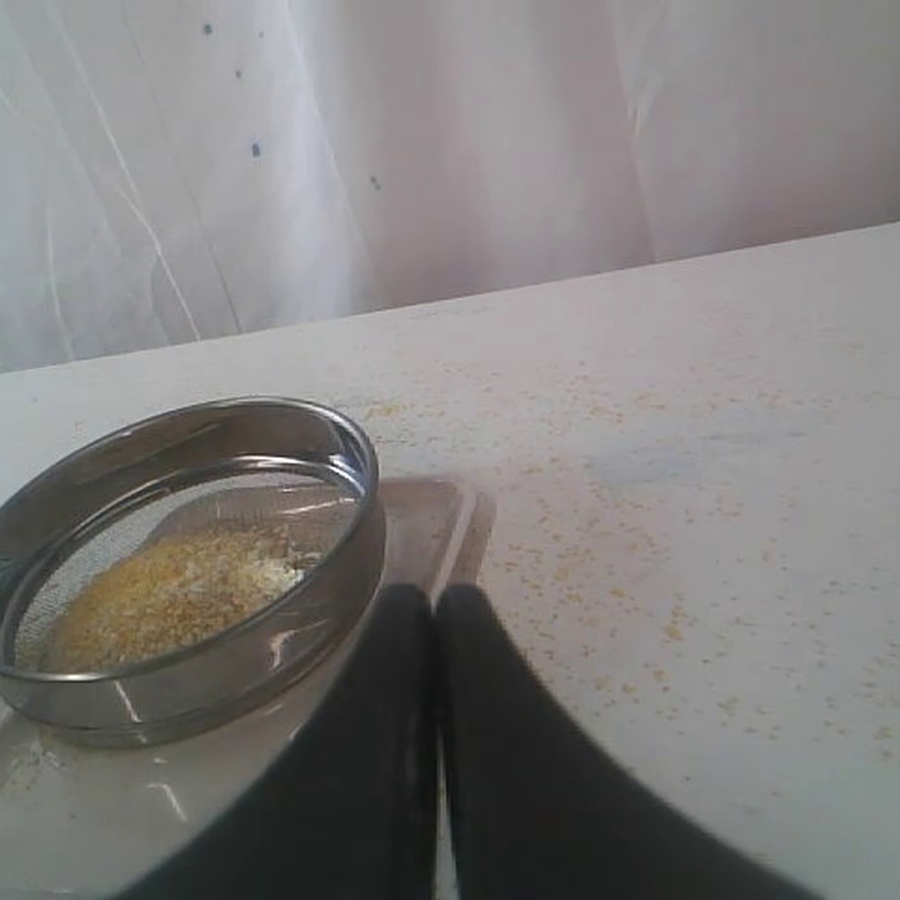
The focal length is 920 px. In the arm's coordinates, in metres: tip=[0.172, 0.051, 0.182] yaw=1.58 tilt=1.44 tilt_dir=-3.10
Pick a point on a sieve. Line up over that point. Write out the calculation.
Sieve: at (289, 467)
Where the gripper would land: below the picture
Error right in the picture ≈ -0.112 m
Error up in the picture ≈ 0.365 m
Picture right, in the arm's axes = (cos(yaw), sin(yaw)) = (cos(1.58), sin(1.58)) = (-0.009, 1.000)
Picture up, in the arm's axes = (-sin(yaw), cos(yaw)) = (-1.000, -0.009)
Move = error right × picture right + error up × picture up = -0.112 × (-0.009, 1.000) + 0.365 × (-1.000, -0.009) = (-0.364, -0.115) m
Goal = tip + move = (0.172, 0.051) + (-0.364, -0.115) = (-0.192, -0.064) m
Length of the move = √((-0.364)² + (-0.115)²) = 0.382 m
Lined up before moving (within 0.02 m)? 0.382 ≥ 0.02, so no
